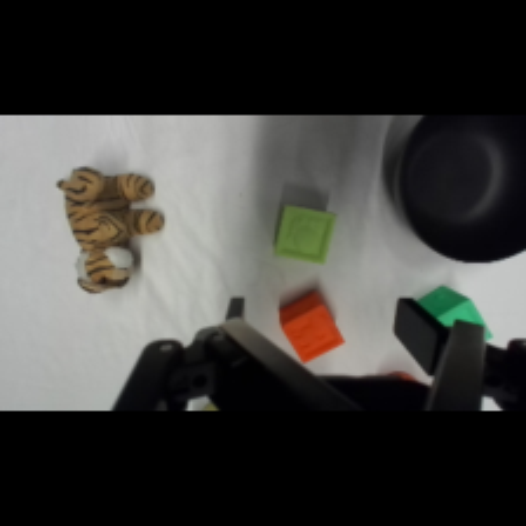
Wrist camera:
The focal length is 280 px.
Which direction, right or left, should a viewer glance to move from the mint green cube at pixel column 304, row 233 over to the striped tiger toy at pixel column 102, row 221 in this picture?
Left.

Would moving the striped tiger toy at pixel column 102, row 221 a bit to the right, as the camera sees it, bring it sideways closer to the mint green cube at pixel column 304, row 233?
Yes.

